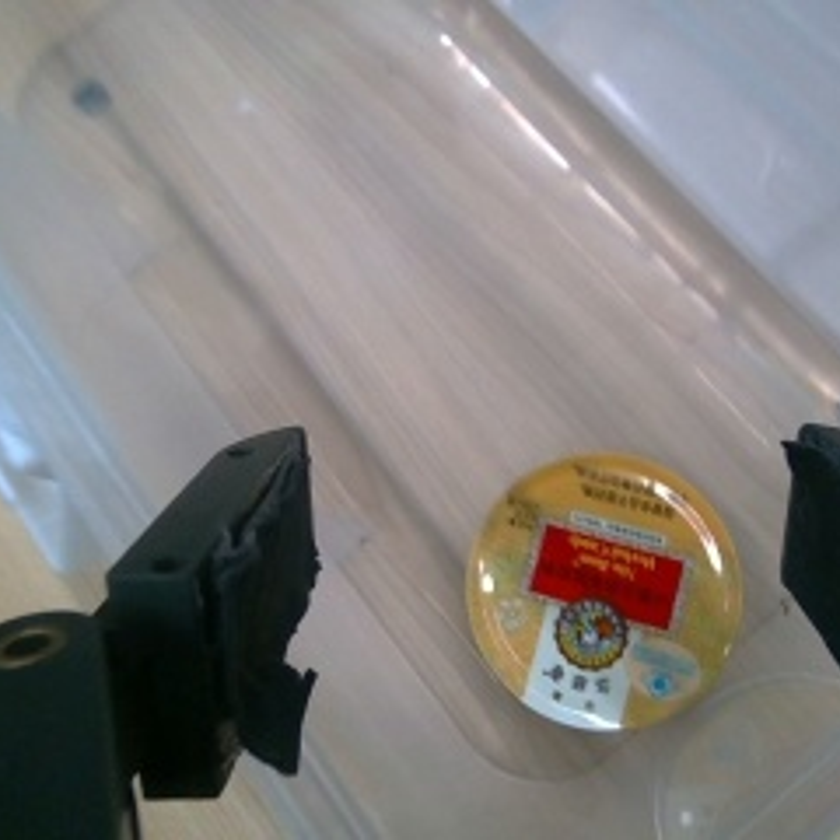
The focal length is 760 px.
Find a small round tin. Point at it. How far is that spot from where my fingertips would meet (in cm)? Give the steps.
Where the fingertips would meet: at (545, 464), depth ~ 11.2 cm
Small round tin: at (603, 589), depth ~ 19.1 cm
Ahead = object depth - fingertip depth = 19.1 - 11.2 = 7.9 cm
Right of the fingertips ~ 2.1 cm
Down from the fingertips ~ 3.6 cm
Distance = sqrt(ahead**2 + right**2 + down**2) = sqrt(7.9**2 + 2.1**2 + 3.6**2) = 8.9 cm
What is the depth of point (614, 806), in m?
0.205
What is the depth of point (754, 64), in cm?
24.6
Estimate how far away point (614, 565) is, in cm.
19.1
